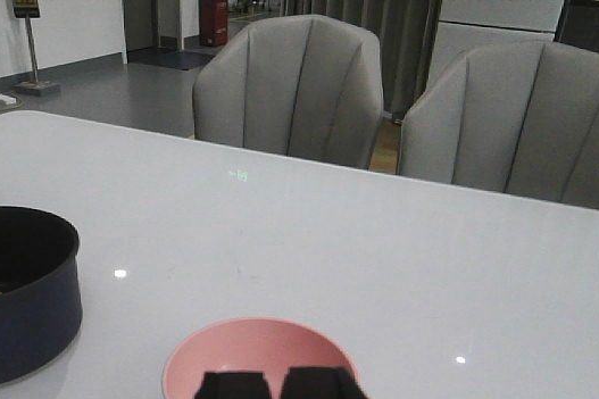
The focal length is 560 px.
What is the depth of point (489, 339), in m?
0.53
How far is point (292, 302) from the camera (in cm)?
56.7
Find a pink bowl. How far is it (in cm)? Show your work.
Pixel: (267, 346)
Endpoints: (163, 378), (340, 349)
Span in pixels = √((340 - 163)² + (378 - 349)²) = 179 px
Actual span ≈ 13.0 cm
Depth = focal length × actual span / span in pixels = 560 × 13.0 / 179 = 40.7 cm
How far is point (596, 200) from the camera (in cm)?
109.0
